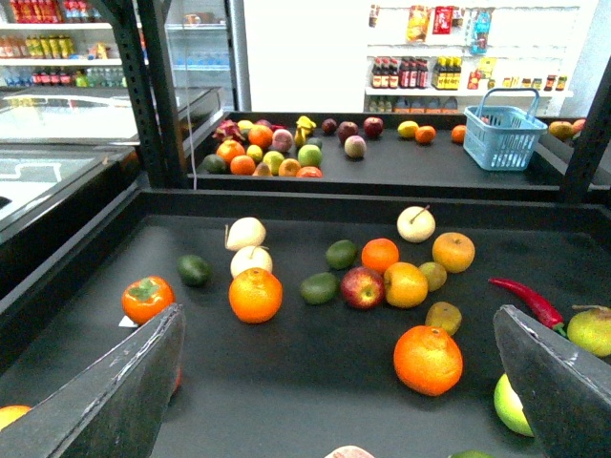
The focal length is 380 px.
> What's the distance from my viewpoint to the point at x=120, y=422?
~7.3 cm.
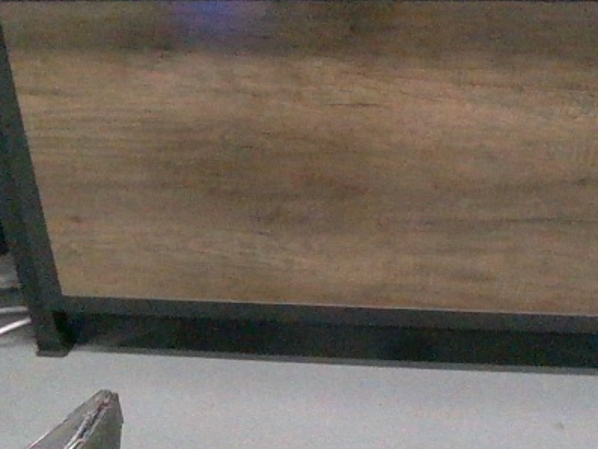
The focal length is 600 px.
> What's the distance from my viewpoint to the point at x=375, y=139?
~71.8 cm.
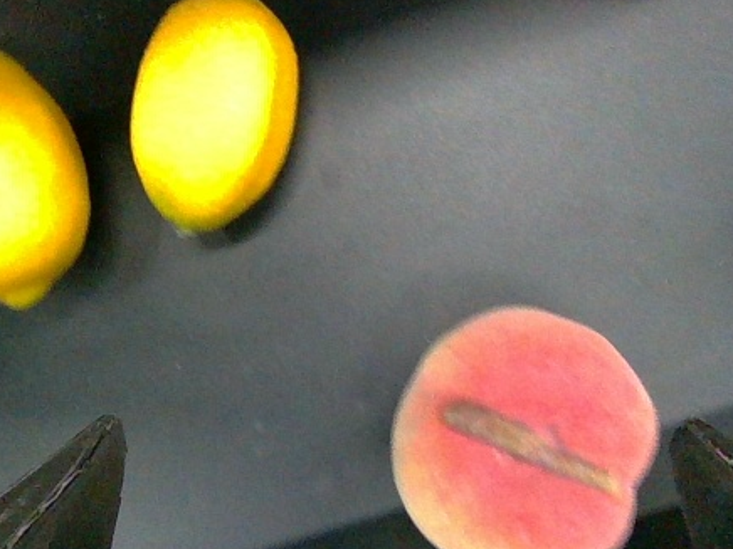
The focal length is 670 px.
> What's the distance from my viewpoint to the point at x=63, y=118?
~25.5 cm.
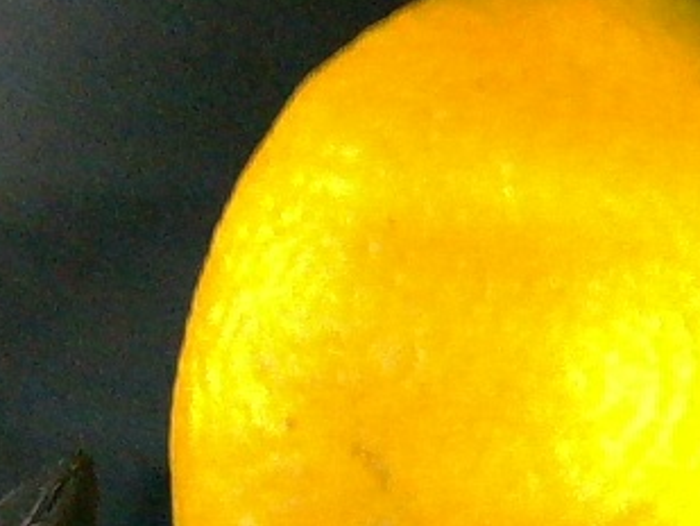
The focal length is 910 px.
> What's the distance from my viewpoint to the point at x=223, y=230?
~8.7 cm.
